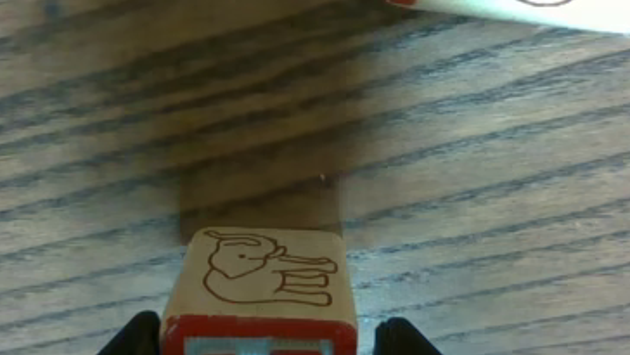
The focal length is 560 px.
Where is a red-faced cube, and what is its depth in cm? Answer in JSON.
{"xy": [258, 335], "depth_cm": 8.1}
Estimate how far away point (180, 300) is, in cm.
8.6
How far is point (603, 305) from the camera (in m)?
0.117
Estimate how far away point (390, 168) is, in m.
0.109
